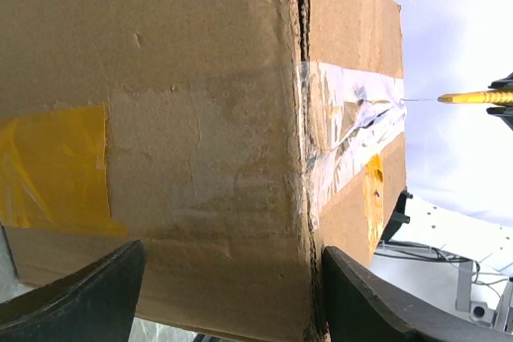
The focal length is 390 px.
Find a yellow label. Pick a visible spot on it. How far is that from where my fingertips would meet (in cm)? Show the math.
Where the fingertips would meet: at (228, 252), depth ≈ 14.9 cm
Yellow label: at (42, 160), depth ≈ 17.2 cm
Forward = object depth - fingertip depth = 17.2 - 14.9 = 2.3 cm
Right of the fingertips ≈ -8.4 cm
Down from the fingertips ≈ -3.8 cm
Distance = sqrt(forward^2 + right^2 + down^2) = sqrt(2.3^2 + (-8.4)^2 + (-3.8)^2) = 9.5 cm
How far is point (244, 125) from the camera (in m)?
0.120
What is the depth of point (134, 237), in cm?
15.7
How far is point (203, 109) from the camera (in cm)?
12.5
